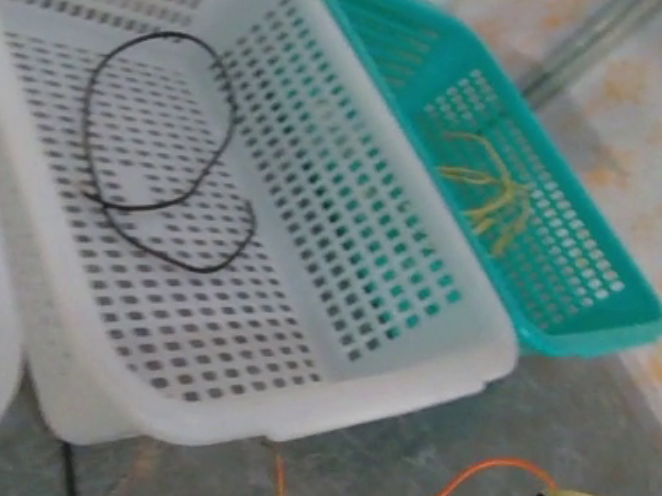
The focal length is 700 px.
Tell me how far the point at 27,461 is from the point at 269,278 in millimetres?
197

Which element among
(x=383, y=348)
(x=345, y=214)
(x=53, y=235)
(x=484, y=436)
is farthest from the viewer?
(x=484, y=436)

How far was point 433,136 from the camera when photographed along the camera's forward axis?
71.6cm

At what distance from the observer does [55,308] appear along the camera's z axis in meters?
0.201

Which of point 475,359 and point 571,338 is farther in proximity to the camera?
point 571,338

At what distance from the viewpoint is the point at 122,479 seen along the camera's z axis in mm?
297

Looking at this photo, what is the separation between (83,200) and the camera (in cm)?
36.7

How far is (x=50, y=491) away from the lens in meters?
0.272

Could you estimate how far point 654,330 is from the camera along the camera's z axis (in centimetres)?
54.7

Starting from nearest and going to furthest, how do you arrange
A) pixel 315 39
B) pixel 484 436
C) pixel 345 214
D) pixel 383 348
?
pixel 383 348
pixel 345 214
pixel 315 39
pixel 484 436

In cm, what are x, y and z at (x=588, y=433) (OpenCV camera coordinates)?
(22.1, 16.0, 62.0)

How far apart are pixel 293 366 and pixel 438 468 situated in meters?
0.126

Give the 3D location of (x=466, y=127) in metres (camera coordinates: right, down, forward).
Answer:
(0.130, -0.116, 0.698)

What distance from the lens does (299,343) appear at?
419 mm

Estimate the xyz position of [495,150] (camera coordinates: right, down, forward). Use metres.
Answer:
(0.153, -0.091, 0.679)

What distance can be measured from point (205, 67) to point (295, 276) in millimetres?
178

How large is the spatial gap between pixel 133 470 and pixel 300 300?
0.167m

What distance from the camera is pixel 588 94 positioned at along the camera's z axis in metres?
0.830

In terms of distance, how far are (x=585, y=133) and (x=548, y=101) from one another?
0.059 metres

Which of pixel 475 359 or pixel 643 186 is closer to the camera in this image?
pixel 475 359

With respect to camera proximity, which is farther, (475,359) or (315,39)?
(315,39)

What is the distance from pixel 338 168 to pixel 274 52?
10.3 centimetres

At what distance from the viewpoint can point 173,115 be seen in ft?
1.533
